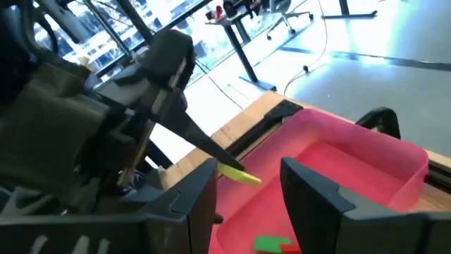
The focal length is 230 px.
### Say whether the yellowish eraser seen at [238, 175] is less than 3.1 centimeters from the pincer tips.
no

